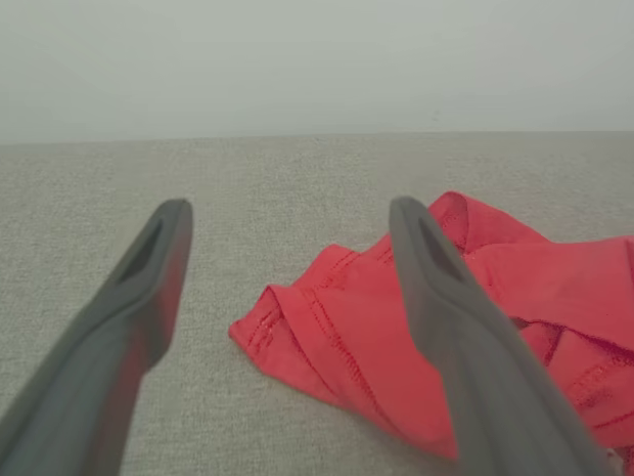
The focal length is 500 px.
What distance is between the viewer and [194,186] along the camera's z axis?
35.5 centimetres

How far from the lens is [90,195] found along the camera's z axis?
0.341 metres

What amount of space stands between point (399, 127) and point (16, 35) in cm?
43.9

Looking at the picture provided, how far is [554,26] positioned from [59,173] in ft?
1.795

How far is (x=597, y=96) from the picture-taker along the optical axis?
24.77 inches

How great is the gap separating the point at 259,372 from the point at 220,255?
8.4 centimetres

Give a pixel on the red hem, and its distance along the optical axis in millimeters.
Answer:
(322, 316), 238 millimeters

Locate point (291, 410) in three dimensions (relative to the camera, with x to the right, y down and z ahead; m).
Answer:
(-0.011, 0.073, 0.222)

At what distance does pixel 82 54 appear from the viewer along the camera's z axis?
50.4 cm

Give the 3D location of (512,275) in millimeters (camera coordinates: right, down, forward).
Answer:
(98, 19, 255)

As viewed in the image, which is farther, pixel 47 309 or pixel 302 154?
pixel 302 154

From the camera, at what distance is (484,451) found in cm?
6.6

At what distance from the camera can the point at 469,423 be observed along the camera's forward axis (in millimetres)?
70

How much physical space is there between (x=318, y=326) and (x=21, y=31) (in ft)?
1.526

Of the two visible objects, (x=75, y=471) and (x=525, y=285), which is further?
(x=525, y=285)

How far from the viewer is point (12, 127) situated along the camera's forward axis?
543 millimetres

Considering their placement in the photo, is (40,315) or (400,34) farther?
(400,34)

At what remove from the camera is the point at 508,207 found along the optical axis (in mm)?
346
